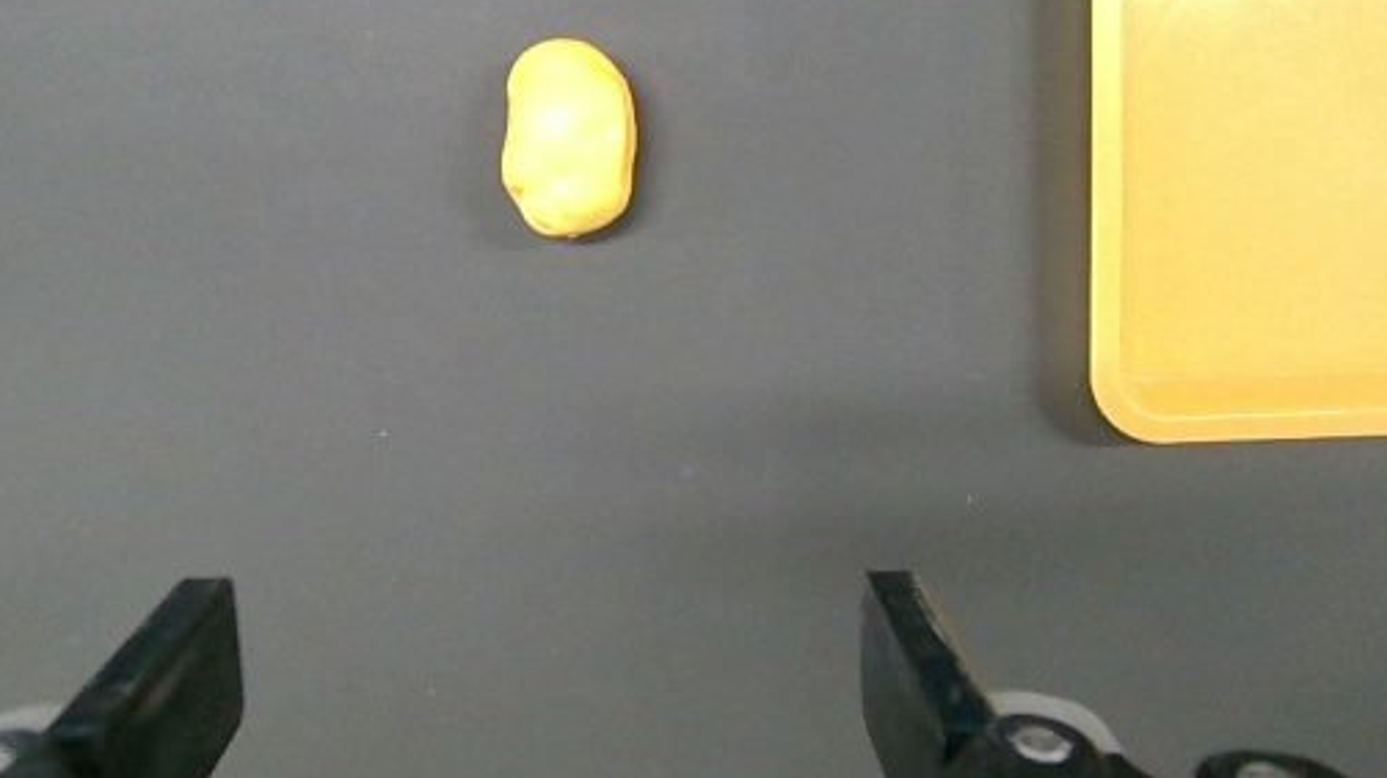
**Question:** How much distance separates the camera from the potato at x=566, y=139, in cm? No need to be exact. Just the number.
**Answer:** 50

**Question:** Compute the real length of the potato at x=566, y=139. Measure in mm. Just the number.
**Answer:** 96

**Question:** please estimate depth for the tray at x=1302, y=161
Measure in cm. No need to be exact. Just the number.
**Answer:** 53

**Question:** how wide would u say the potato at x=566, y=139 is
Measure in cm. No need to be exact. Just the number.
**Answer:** 6

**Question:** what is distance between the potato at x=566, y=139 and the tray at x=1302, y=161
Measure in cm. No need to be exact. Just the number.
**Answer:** 37

